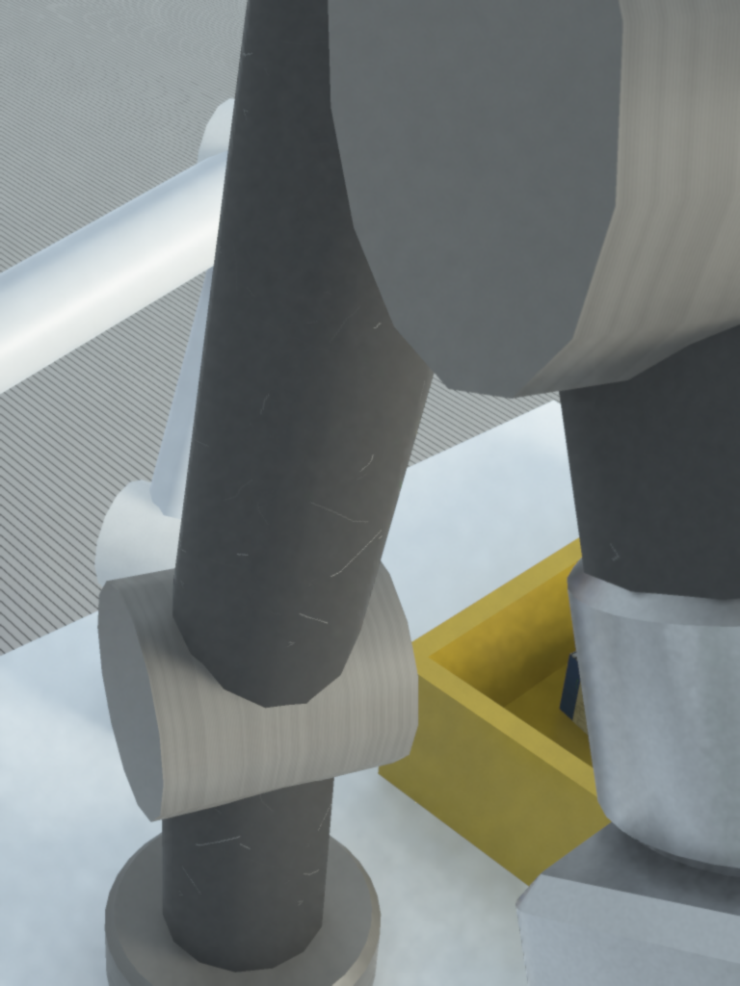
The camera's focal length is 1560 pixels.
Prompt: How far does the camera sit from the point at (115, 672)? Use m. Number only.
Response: 0.561

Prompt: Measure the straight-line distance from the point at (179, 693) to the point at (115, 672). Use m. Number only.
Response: 0.058

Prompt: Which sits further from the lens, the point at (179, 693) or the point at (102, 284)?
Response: point at (102, 284)

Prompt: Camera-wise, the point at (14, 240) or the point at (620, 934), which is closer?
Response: point at (620, 934)

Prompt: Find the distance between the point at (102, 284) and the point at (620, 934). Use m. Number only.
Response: 0.478

